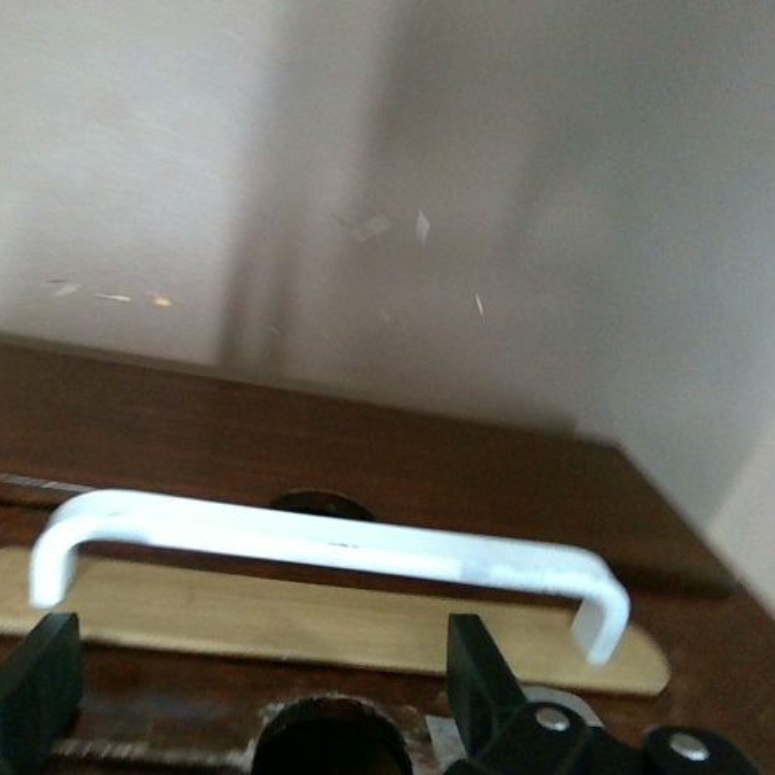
what depth is the handle at pixel (262, 654) at
Use m. Roughly is fine. Just the number.
Answer: 0.16
